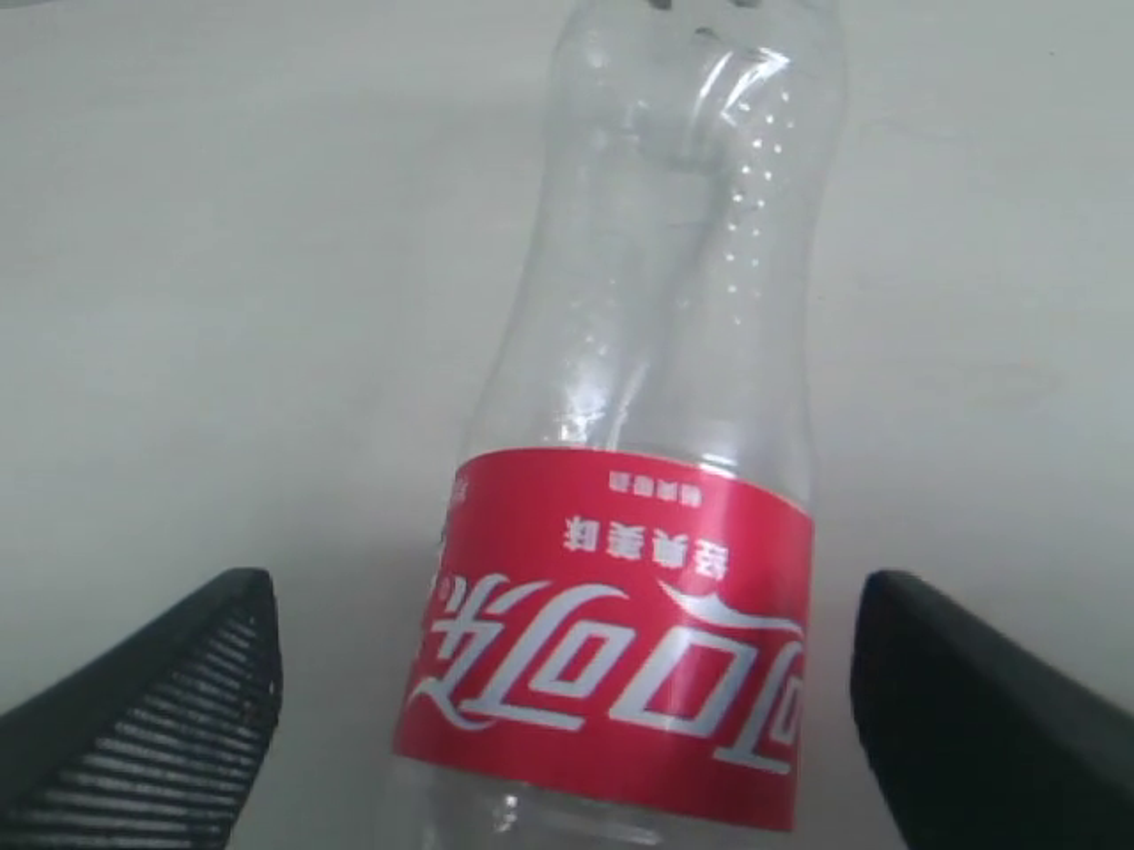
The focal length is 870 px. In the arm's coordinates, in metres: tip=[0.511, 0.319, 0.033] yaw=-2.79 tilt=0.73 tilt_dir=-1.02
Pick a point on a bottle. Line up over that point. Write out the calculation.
Bottle: pixel (621, 657)
Going straight down, the gripper lands at: (575, 635)
Error right in the picture ≈ 0.006 m
Error up in the picture ≈ -0.003 m
Picture right, in the arm's axes = (cos(yaw), sin(yaw)) = (cos(-2.79), sin(-2.79)) = (-0.939, -0.344)
Picture up, in the arm's axes = (-sin(yaw), cos(yaw)) = (0.344, -0.939)
Move = error right · picture right + error up · picture up = 0.006 · (-0.939, -0.344) + (-0.003) · (0.344, -0.939) = (-0.007, 0.001) m
Goal = tip + move = (0.511, 0.319) + (-0.007, 0.001) = (0.504, 0.320) m
Distance to move = √((-0.007)² + 0.001²) = 0.007 m
Lined up to begin with (within 0.02 m)? 0.007 < 0.02, so yes
